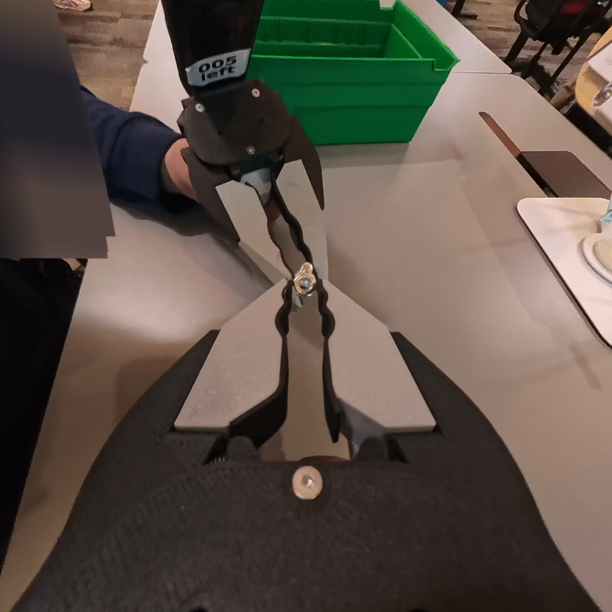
Input: Give me the range from the camera to pixel (x=452, y=188). Measure in mm. Digits only.
Output: 357
Input: What distance is pixel (x=484, y=134) from the camera at? Measure in mm. Digits only.
Output: 433
Input: Is pixel (x=237, y=5) nearer than 200 millimetres to the camera or not?
Output: yes
Input: How far is pixel (x=456, y=350) from where the picture was taken? Measure in mm. Digits only.
Output: 244
Input: How far is pixel (x=177, y=583) from where the picture was taken? Measure in mm. Digits only.
Output: 38
Input: How distant is pixel (x=177, y=583) from pixel (x=484, y=134)? Measure in mm. Digits only.
Output: 606
